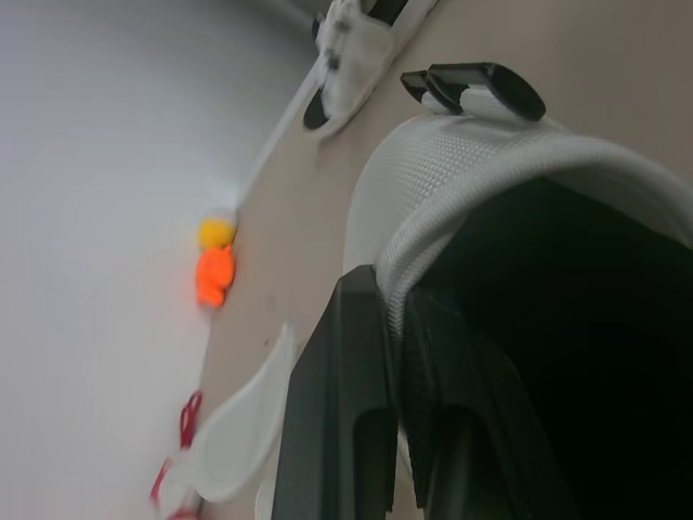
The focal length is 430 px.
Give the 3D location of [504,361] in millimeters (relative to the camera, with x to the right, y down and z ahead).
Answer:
(24, 16, 65)

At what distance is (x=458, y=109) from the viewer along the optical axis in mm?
105

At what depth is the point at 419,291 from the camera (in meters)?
0.074

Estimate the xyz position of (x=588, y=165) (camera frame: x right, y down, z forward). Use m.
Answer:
(0.040, -0.016, 0.071)

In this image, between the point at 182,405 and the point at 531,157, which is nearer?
the point at 531,157

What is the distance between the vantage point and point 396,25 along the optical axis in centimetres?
40.5

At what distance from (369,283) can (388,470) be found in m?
0.032

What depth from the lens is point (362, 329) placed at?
2.67 inches

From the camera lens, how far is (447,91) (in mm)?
106

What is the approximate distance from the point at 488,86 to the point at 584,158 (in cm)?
2.7

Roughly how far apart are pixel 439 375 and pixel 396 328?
0.055ft

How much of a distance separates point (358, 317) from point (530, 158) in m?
0.038

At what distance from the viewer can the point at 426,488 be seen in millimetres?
67

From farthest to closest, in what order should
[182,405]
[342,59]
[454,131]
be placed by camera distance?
[182,405] > [342,59] > [454,131]

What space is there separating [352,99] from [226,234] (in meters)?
0.388

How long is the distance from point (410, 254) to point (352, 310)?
0.048 feet

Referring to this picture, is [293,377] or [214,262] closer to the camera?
[293,377]

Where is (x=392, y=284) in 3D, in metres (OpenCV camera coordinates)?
(0.008, 0.005, 0.078)

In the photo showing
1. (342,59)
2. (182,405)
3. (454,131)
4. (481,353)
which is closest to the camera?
(481,353)

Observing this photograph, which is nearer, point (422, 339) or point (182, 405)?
point (422, 339)

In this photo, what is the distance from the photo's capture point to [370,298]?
0.075 meters

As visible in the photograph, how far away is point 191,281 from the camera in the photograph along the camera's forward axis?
71.2 centimetres

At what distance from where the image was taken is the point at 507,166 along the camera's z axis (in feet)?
0.232
